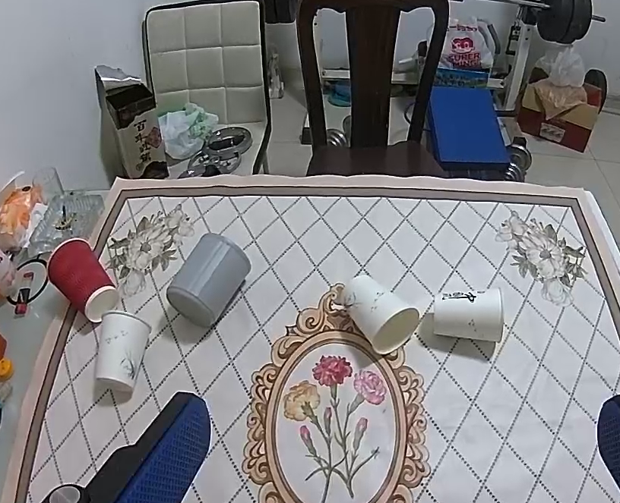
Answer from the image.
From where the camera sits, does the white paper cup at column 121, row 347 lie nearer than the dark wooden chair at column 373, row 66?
Yes
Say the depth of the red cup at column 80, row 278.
62.3 centimeters
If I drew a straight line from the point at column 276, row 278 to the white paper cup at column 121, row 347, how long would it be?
24.6 centimeters
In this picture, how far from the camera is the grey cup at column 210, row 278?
60.2 centimeters
